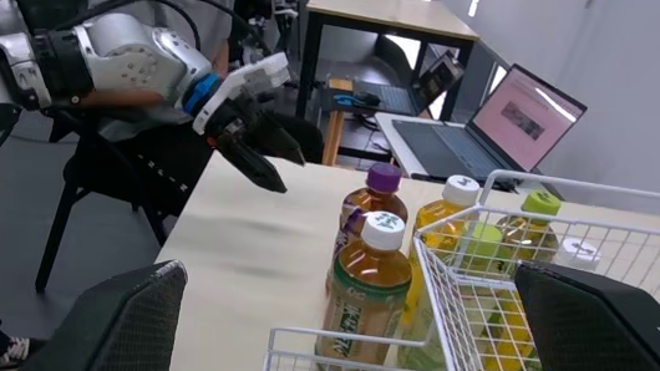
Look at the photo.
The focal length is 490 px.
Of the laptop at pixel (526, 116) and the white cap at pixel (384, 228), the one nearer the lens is the white cap.
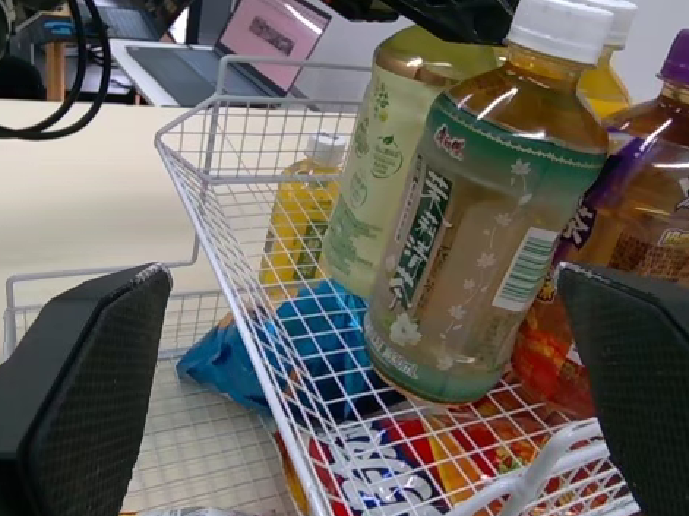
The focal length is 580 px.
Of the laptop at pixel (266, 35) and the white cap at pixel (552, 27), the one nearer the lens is the white cap.
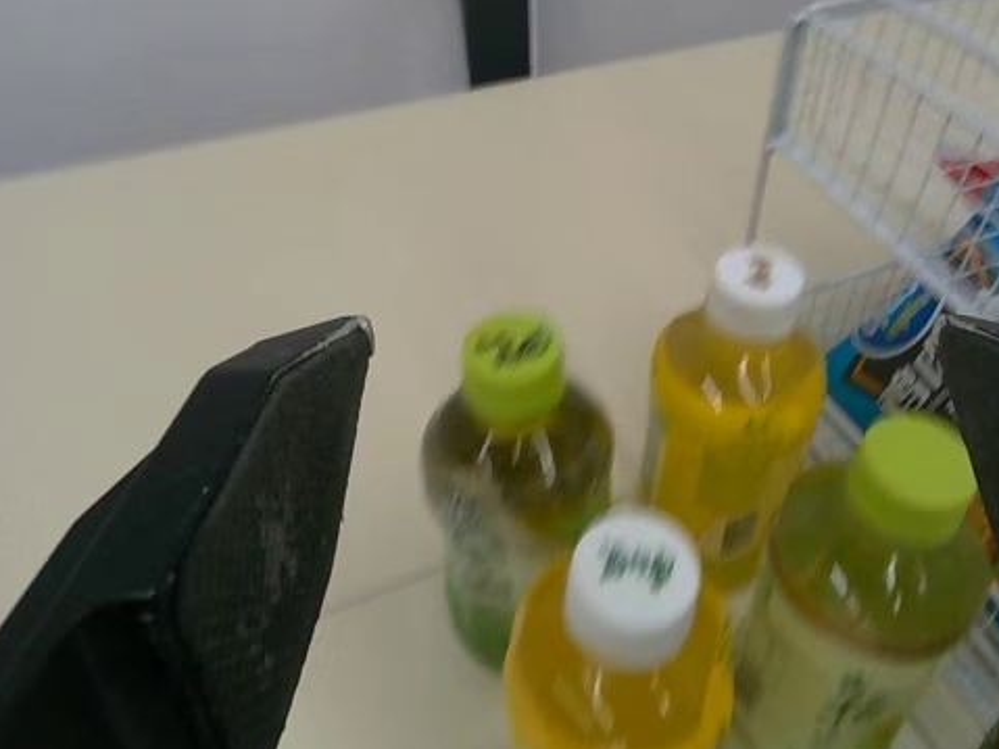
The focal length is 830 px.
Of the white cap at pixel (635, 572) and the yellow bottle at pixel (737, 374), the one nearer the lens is the white cap.
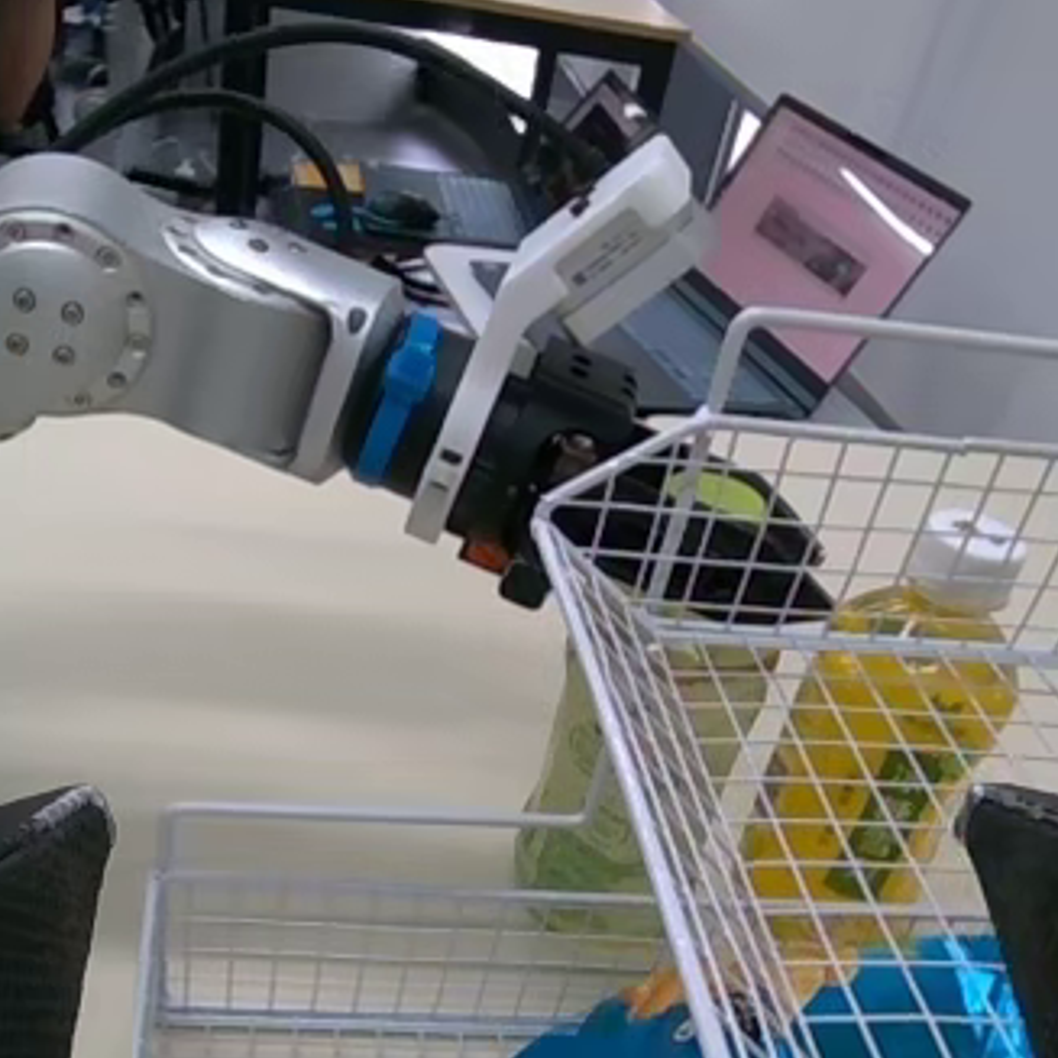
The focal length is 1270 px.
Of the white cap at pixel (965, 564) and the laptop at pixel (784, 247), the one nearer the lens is the white cap.
